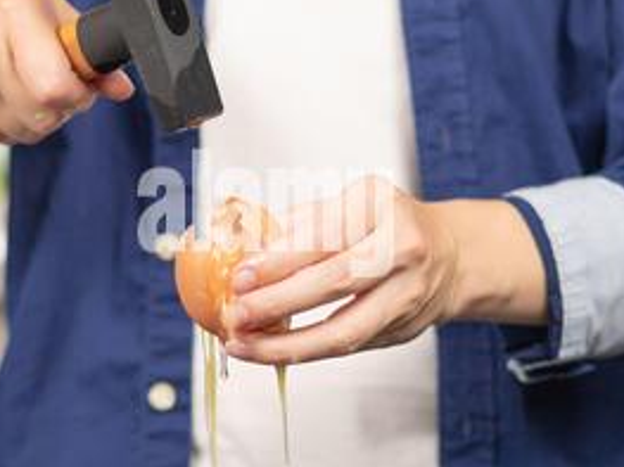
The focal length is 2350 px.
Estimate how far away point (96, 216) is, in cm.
157.4
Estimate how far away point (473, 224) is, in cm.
135.7
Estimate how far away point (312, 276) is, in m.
1.212
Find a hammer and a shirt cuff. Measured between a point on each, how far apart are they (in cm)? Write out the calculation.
Hammer: pixel (86, 43), depth ≈ 125.6 cm
Shirt cuff: pixel (589, 276), depth ≈ 140.9 cm
Gap in the image plane ≈ 31.6 cm
Depth gap = 140.9 − 125.6 = 15.3 cm
Straight-line distance = √(gap in the image plane² + depth gap²) = √(31.6² + 15.3²) = 35.1 cm
